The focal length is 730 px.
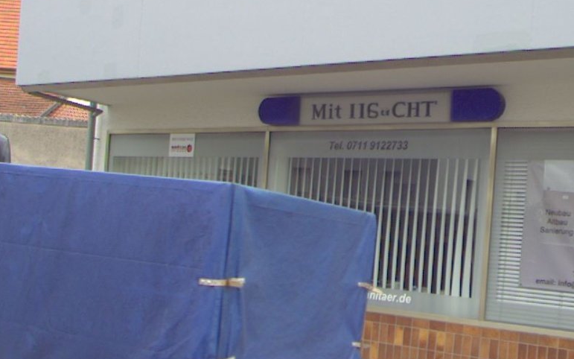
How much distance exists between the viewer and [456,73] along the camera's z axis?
6864 mm

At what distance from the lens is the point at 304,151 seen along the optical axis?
8.89 meters

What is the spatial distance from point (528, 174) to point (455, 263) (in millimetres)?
2081

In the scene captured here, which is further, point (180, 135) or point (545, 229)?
point (180, 135)

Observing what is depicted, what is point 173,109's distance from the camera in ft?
33.8

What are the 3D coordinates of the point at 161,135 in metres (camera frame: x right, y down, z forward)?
(-1.67, -0.57, 10.43)

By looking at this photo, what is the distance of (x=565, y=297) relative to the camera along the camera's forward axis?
6676 mm

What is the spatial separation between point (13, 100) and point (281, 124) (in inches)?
1355

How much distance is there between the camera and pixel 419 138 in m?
7.84

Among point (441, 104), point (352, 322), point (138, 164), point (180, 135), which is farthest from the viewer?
point (138, 164)

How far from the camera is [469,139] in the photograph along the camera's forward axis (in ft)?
24.5

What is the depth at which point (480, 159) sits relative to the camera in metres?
7.35

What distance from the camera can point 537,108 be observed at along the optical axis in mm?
7011

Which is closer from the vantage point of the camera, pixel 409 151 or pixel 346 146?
pixel 409 151

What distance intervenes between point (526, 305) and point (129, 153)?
6.34 metres

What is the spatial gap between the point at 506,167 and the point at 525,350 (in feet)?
5.80

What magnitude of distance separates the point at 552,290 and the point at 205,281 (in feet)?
16.7

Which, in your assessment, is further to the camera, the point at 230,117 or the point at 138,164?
the point at 138,164

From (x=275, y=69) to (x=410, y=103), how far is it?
4.94 feet

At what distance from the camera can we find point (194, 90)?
9095 millimetres

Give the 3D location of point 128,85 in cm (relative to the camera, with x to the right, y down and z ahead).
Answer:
(-176, -102, 884)

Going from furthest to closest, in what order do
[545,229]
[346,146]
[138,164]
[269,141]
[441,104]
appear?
[138,164] → [269,141] → [346,146] → [441,104] → [545,229]

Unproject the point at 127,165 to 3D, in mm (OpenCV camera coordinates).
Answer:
(-2249, -169, 11112)
